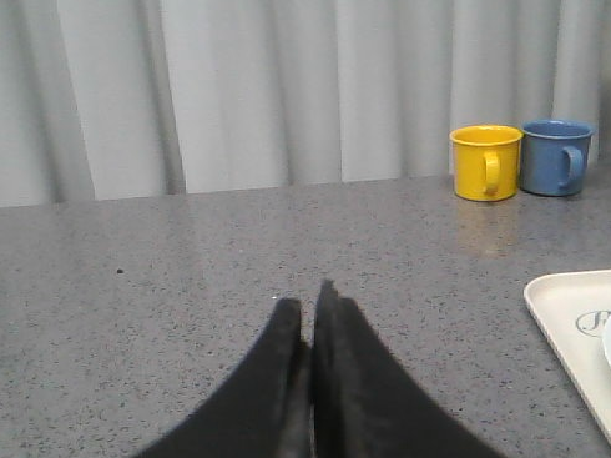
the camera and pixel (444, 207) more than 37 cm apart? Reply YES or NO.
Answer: YES.
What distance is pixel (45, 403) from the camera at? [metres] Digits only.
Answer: 0.413
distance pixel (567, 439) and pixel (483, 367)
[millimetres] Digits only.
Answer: 74
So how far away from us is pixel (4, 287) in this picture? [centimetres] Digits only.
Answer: 57.7
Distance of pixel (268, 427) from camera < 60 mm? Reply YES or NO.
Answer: NO.
